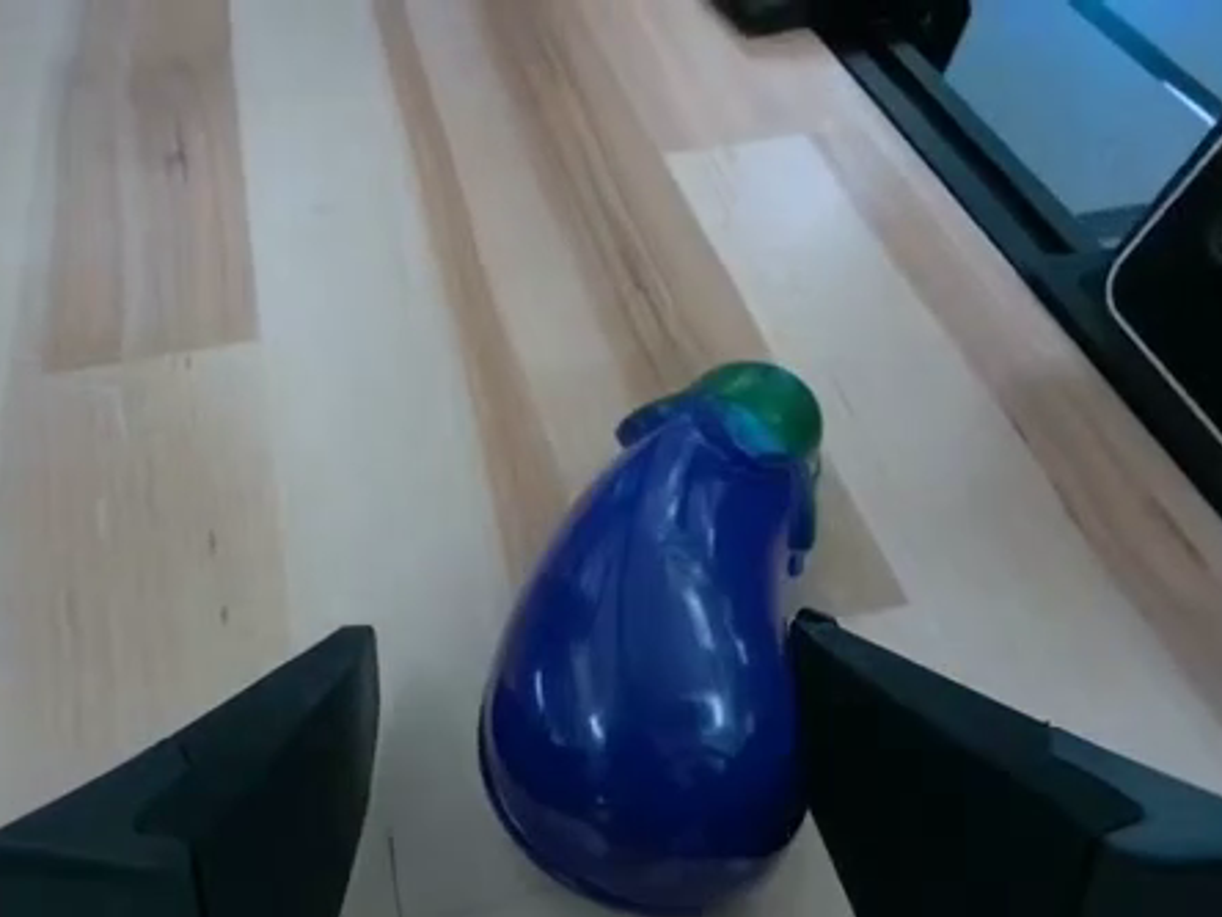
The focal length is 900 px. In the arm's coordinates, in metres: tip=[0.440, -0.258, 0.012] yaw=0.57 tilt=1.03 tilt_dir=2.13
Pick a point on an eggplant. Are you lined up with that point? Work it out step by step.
Eggplant: at (656, 684)
Spot straight below the gripper: (573, 661)
Offset right in the picture: about 0.006 m
Offset up in the picture: about -0.012 m
Picture right, in the arm's axes = (cos(yaw), sin(yaw)) = (cos(0.57), sin(0.57)) = (0.842, 0.540)
Picture up, in the arm's axes = (-sin(yaw), cos(yaw)) = (-0.540, 0.842)
Move = offset right * picture right + offset up * picture up = 0.006 * (0.842, 0.540) + (-0.012) * (-0.540, 0.842) = (0.012, -0.007) m
Target = tip + move = (0.440, -0.258) + (0.012, -0.007) = (0.452, -0.265) m
Distance to move = sqrt(0.012^2 + (-0.007)^2) = 0.014 m
Lined up (within 0.02 m)? 0.014 < 0.02, so yes
